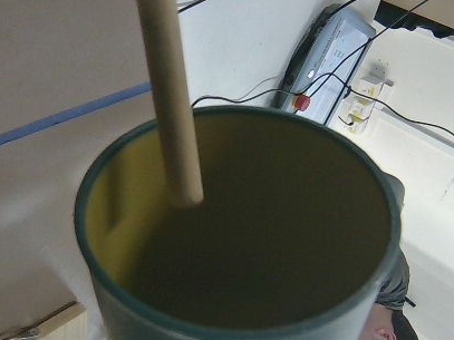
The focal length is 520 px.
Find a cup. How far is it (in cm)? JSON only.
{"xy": [234, 299], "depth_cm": 18.9}
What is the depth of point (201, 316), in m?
0.19
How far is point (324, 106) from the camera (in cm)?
103.2
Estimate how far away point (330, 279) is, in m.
0.15
